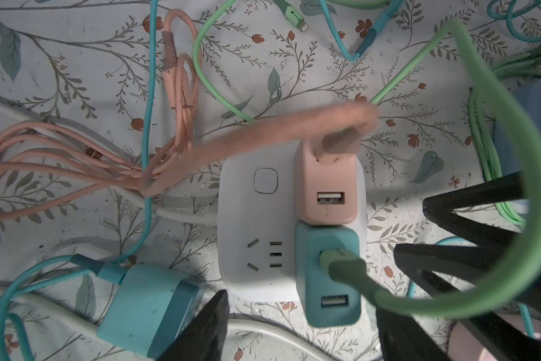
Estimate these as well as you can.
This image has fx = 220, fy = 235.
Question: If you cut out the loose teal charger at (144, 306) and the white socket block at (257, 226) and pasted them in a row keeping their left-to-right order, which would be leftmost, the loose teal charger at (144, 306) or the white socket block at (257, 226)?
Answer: the loose teal charger

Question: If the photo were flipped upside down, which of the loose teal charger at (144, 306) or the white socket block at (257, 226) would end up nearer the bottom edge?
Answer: the white socket block

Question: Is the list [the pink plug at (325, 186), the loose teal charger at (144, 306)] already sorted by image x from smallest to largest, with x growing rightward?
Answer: no

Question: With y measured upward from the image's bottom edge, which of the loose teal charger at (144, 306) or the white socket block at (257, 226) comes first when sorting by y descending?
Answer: the white socket block

